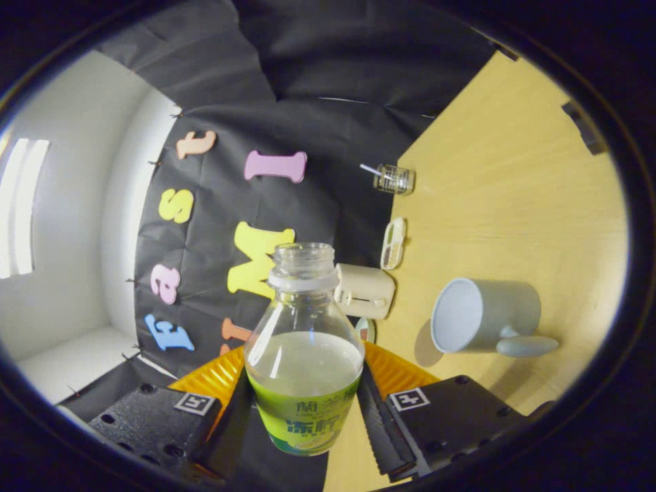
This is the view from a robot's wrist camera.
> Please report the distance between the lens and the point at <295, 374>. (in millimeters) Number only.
80
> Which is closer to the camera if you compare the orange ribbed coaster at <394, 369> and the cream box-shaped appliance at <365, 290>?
orange ribbed coaster
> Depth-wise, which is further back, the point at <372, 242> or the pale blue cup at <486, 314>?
point at <372, 242>
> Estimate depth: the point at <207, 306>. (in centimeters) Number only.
83.9
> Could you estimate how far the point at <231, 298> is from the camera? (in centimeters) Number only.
83.7
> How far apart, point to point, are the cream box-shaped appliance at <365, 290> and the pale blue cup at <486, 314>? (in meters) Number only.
0.404
